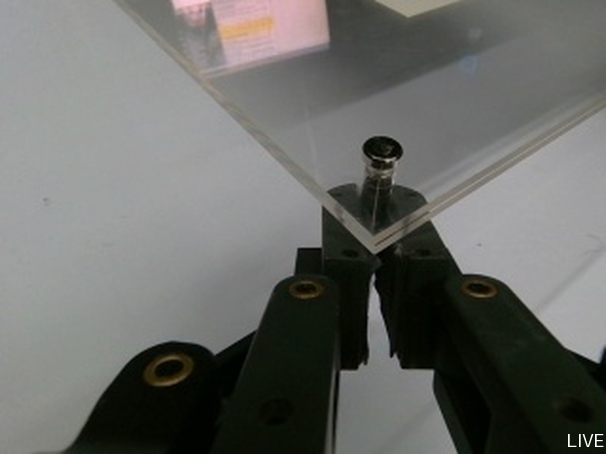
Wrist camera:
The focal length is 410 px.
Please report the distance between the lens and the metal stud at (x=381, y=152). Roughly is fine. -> 9 centimetres
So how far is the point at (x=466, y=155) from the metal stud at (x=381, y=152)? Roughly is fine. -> 11 centimetres
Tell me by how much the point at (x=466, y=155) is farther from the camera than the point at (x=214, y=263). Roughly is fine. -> 3 centimetres
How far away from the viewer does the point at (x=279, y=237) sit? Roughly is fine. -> 16 centimetres
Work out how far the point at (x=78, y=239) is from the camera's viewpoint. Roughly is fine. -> 15 centimetres
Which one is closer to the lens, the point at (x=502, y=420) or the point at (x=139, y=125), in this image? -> the point at (x=502, y=420)
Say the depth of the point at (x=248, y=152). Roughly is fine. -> 18 centimetres
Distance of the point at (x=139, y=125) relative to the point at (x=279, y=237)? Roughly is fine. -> 8 centimetres
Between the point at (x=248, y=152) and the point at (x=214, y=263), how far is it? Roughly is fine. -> 5 centimetres
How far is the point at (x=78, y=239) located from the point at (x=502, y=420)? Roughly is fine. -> 14 centimetres
